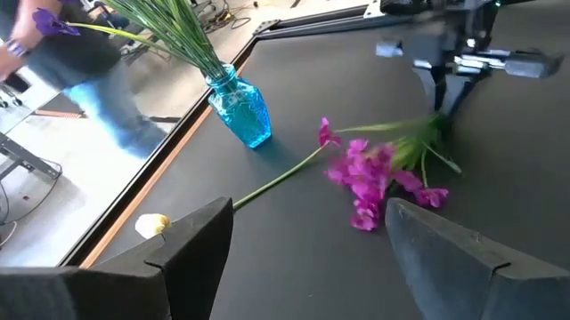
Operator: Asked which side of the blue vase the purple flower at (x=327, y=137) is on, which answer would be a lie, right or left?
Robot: Left
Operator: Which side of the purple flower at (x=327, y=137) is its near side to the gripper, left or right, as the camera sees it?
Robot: Left
